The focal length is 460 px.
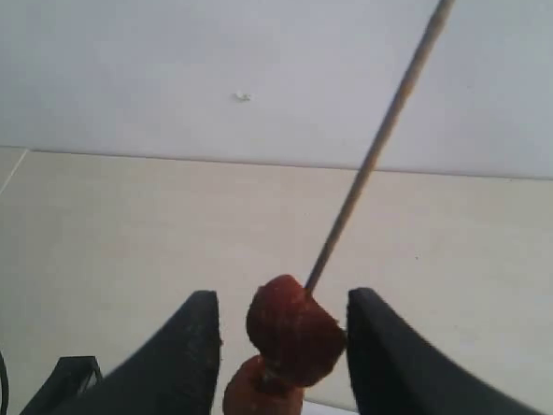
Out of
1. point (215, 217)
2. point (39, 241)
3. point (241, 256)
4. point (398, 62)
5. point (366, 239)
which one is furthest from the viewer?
point (39, 241)

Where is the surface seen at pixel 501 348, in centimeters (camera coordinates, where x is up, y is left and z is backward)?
(-11.4, -18.3, -38.0)

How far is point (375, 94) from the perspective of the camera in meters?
0.399

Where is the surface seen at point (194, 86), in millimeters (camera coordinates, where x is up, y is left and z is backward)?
(125, 84, -472)

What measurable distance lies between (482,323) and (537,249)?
0.082 m

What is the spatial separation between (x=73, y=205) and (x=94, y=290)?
15.8 centimetres

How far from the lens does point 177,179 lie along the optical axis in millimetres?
620

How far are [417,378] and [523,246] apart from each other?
1.267 feet

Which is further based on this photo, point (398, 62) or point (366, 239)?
point (366, 239)

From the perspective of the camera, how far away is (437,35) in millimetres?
319

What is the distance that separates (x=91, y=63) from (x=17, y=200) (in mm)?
356

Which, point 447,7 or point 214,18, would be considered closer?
point 447,7

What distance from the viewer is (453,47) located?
1.071 ft

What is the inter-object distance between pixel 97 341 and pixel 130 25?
353 millimetres

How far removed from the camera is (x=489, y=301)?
1.311 ft

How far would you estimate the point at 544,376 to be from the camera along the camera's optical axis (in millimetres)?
359

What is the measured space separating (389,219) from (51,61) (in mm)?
406

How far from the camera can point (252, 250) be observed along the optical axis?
1.700 feet

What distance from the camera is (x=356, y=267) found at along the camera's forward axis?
46.1 cm

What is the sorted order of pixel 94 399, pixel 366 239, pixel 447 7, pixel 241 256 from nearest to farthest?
pixel 94 399, pixel 447 7, pixel 366 239, pixel 241 256

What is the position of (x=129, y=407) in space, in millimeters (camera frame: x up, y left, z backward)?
(-29, 22, -69)

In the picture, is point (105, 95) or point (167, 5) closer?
point (167, 5)

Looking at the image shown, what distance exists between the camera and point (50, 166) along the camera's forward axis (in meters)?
0.746
